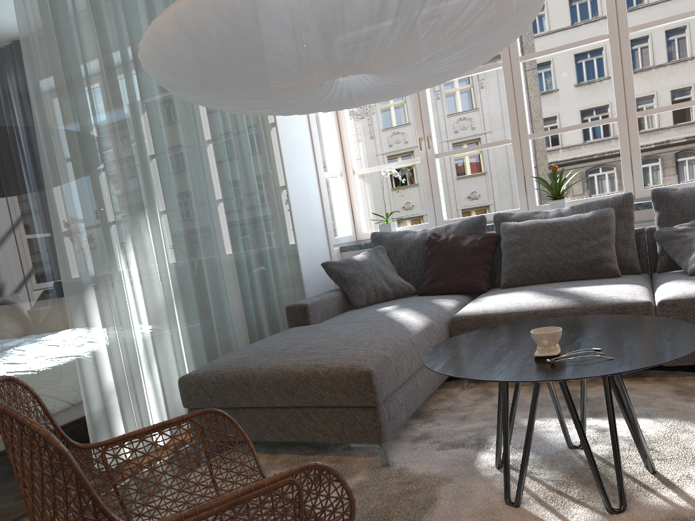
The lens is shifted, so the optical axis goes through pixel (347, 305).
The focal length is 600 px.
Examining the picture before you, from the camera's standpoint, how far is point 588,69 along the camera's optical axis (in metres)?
53.2

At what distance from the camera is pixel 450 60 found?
2.12 meters

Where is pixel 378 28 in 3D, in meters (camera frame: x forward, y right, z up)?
(1.74, 0.09, 0.80)

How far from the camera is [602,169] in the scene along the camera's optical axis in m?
54.0

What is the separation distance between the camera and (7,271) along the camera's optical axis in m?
2.21

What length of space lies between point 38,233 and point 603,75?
58.9 metres

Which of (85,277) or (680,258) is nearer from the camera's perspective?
(85,277)

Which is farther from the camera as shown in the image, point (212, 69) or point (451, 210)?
point (451, 210)

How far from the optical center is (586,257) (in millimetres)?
3372

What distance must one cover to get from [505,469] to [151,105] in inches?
92.6

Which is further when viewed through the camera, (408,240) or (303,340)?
(408,240)

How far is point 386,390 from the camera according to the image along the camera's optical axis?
2.34 m

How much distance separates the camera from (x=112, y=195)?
2.69 meters

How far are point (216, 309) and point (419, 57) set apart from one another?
5.91ft

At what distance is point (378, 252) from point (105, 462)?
2607 millimetres

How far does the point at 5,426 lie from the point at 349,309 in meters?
2.81

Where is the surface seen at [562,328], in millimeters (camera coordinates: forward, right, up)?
(2095, 752, -81)

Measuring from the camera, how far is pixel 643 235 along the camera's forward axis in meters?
3.53

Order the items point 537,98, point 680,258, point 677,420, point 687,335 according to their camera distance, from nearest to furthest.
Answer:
1. point 687,335
2. point 677,420
3. point 680,258
4. point 537,98

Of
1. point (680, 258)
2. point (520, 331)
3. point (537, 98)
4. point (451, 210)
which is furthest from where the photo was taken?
point (451, 210)

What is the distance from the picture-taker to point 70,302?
2.45m

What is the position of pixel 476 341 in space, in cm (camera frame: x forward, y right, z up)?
(211, 45, -13)

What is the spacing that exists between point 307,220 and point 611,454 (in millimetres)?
2699
